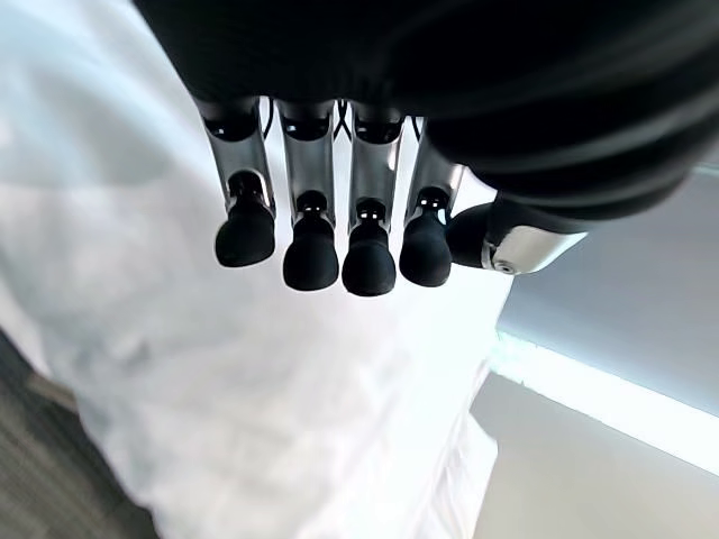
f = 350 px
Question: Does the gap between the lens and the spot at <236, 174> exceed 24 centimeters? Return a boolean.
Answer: False

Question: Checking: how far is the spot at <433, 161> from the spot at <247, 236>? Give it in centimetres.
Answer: Around 6.7 centimeters

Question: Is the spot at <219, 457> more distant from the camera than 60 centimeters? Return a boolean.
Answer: False

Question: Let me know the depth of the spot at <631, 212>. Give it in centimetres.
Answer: Around 6.8 centimeters

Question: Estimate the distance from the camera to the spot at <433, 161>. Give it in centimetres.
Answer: Around 11.7 centimeters

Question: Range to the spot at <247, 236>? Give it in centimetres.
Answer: Around 11.8 centimeters

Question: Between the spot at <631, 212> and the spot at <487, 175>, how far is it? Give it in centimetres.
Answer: Around 2.9 centimeters

